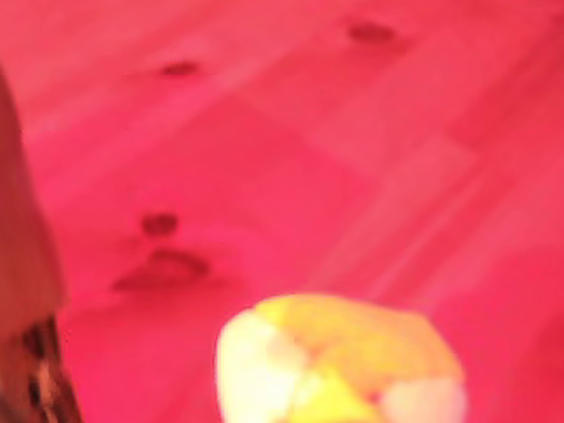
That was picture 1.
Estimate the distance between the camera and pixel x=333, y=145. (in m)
0.37 metres
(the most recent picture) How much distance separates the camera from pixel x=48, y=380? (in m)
0.19 metres
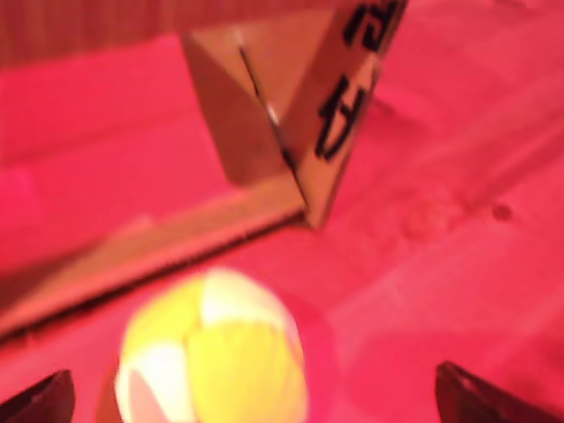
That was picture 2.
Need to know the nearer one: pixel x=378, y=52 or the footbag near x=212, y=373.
The footbag near x=212, y=373
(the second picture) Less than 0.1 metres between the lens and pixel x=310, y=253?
No
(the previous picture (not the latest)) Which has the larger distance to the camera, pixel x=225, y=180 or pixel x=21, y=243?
Pixel x=225, y=180
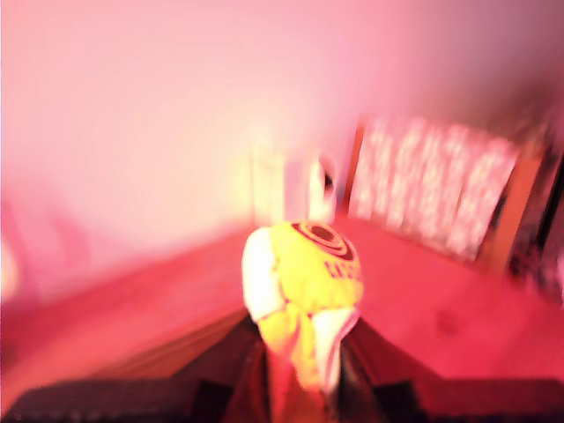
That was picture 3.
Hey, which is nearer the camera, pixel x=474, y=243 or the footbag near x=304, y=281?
The footbag near x=304, y=281
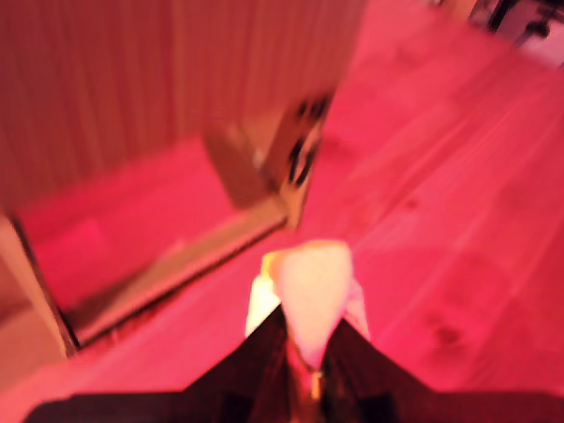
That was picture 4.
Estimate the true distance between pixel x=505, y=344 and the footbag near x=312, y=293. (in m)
0.20 metres
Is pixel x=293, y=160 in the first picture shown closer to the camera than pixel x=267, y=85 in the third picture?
Yes
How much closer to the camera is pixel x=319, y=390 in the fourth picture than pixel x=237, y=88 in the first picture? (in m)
0.29 metres
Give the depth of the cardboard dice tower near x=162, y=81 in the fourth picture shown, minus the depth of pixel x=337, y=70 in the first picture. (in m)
-0.27 metres
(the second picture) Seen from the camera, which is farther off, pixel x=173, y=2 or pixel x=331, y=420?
Pixel x=331, y=420
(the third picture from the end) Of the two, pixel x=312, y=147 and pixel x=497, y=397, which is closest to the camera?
Pixel x=497, y=397
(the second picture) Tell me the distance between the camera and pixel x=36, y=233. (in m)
0.19 metres
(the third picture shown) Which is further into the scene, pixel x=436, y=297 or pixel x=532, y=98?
Pixel x=532, y=98
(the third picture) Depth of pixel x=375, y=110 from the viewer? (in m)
0.87 metres
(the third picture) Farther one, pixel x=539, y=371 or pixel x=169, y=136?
Pixel x=169, y=136
